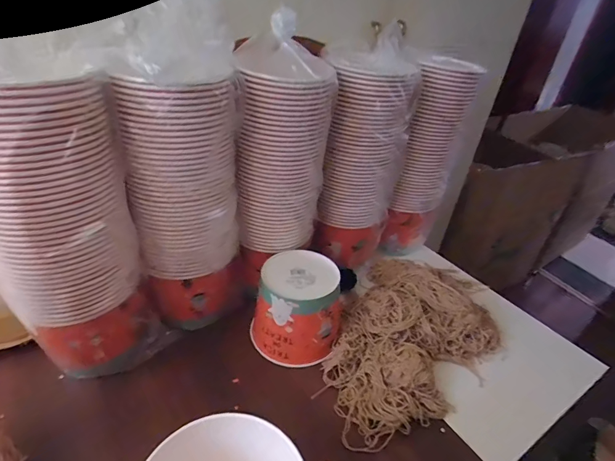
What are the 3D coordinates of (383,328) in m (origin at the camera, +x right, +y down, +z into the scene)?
(0.128, 0.165, 0.626)

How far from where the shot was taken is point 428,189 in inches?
31.85

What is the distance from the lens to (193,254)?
538mm

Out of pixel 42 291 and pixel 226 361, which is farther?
pixel 226 361

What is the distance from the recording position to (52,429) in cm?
50.6

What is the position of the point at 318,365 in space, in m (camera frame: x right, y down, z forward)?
(0.019, 0.223, 0.615)

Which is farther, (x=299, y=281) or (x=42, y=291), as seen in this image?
(x=299, y=281)

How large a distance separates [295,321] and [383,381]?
0.541 feet

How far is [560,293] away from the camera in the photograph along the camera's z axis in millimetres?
2133

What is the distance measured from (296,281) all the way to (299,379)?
0.512 ft

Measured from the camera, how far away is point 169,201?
49.0cm

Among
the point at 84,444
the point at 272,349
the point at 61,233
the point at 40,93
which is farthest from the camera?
the point at 272,349

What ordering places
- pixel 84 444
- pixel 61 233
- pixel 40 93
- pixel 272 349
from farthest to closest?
pixel 272 349 > pixel 84 444 > pixel 61 233 > pixel 40 93

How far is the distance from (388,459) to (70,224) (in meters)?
0.503

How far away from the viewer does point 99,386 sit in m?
0.564

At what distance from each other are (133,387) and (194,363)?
0.307 feet

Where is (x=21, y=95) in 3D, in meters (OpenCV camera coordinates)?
(-0.266, -0.126, 0.346)

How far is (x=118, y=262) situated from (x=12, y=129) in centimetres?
20.6

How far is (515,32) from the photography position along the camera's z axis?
0.905m

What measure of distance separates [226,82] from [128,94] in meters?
0.113

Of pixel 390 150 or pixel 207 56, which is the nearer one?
pixel 207 56

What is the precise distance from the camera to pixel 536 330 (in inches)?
31.85

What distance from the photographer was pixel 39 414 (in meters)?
0.521
